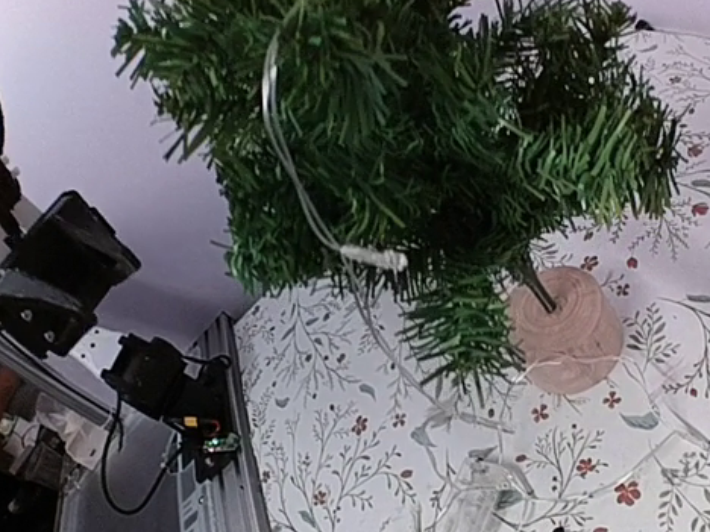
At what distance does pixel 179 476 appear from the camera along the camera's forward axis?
61.2cm

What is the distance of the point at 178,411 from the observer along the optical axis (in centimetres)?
59.0

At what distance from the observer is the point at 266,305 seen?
744mm

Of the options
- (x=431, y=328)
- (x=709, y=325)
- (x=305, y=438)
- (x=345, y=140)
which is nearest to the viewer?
(x=345, y=140)

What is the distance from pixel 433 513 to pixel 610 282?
0.225 metres

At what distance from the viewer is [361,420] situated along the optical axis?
0.463 meters

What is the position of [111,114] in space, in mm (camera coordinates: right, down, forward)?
(-343, -214, 654)

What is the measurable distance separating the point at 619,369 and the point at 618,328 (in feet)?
0.095

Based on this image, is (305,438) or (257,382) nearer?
(305,438)

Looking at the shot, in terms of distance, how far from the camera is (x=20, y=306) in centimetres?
26.1

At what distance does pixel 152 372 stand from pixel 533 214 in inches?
19.19

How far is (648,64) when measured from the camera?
0.506 m

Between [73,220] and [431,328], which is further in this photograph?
[73,220]

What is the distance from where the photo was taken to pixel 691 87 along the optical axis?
435 mm

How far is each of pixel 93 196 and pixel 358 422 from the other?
516 millimetres

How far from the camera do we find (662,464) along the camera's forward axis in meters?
0.257

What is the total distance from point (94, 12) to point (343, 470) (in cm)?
64.6

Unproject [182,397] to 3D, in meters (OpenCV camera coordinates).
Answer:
(-0.214, 0.159, 0.599)

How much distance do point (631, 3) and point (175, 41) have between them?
65.1 cm

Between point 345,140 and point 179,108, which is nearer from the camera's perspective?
point 345,140

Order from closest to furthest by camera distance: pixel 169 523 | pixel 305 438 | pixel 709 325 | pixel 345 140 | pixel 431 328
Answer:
pixel 345 140
pixel 431 328
pixel 709 325
pixel 305 438
pixel 169 523

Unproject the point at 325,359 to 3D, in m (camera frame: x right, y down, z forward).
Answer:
(-0.033, 0.103, 0.561)

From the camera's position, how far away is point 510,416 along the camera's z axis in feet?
1.178
